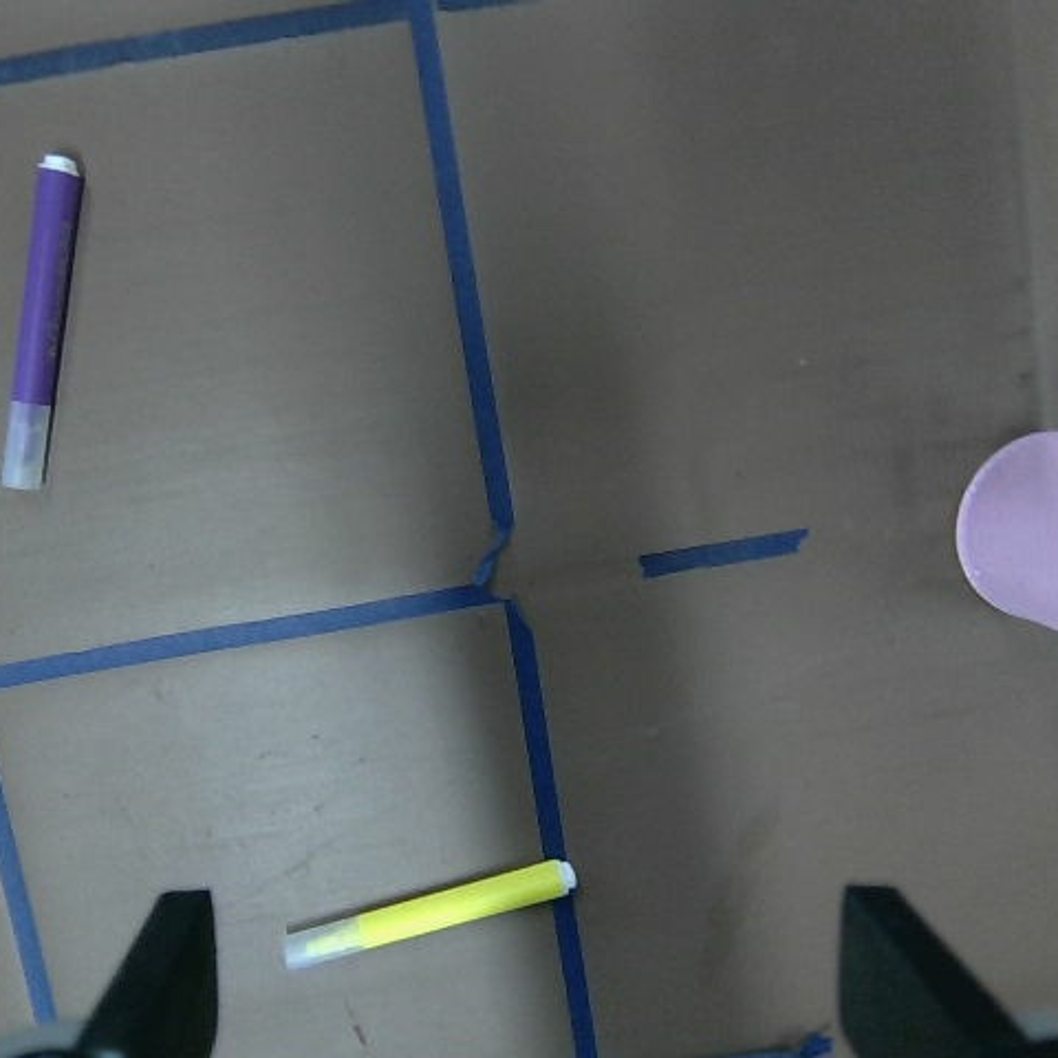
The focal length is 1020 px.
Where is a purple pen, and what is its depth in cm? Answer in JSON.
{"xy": [58, 175], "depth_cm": 40.2}
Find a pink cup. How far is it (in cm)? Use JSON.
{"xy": [1056, 508], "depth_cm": 37.9}
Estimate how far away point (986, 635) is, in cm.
45.2
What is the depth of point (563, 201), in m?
0.42
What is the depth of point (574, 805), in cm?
45.7
